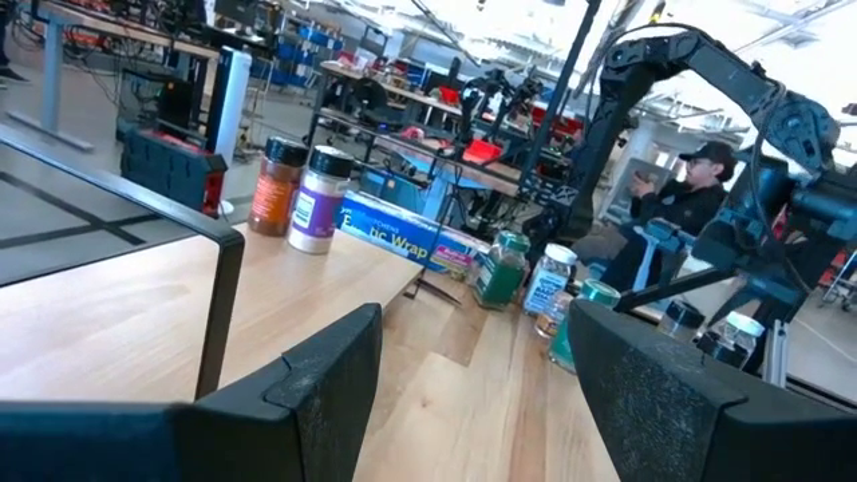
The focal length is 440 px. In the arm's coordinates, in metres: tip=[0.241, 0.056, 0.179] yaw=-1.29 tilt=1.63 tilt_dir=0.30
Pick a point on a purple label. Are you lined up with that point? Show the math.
Purple label: pixel (316, 206)
Spot straight below the gripper: below the picture
Offset right in the picture ≈ -0.112 m
Offset up in the picture ≈ 0.348 m
Picture right, in the arm's axes = (cos(yaw), sin(yaw)) = (cos(-1.29), sin(-1.29)) = (0.277, -0.961)
Picture up, in the arm's axes = (-sin(yaw), cos(yaw)) = (0.961, 0.277)
Move = offset right * picture right + offset up * picture up = -0.112 * (0.277, -0.961) + 0.348 * (0.961, 0.277) = (0.303, 0.204) m
Target = tip + move = (0.241, 0.056) + (0.303, 0.204) = (0.544, 0.260) m
Distance to move = sqrt(0.303^2 + 0.204^2) = 0.365 m
Lined up (within 0.02 m)? 0.365 >= 0.02, so no
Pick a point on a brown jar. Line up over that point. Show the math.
Brown jar: pixel (277, 185)
Spot straight below the gripper: below the picture
Offset right in the picture ≈ -0.159 m
Offset up in the picture ≈ 0.358 m
Picture right, in the arm's axes = (cos(yaw), sin(yaw)) = (cos(-1.29), sin(-1.29)) = (0.277, -0.961)
Picture up, in the arm's axes = (-sin(yaw), cos(yaw)) = (0.961, 0.277)
Move = offset right * picture right + offset up * picture up = -0.159 * (0.277, -0.961) + 0.358 * (0.961, 0.277) = (0.300, 0.252) m
Target = tip + move = (0.241, 0.056) + (0.300, 0.252) = (0.541, 0.308) m
Distance to move = sqrt(0.300^2 + 0.252^2) = 0.392 m
Lined up already (within 0.02 m)? 0.392 >= 0.02, so no
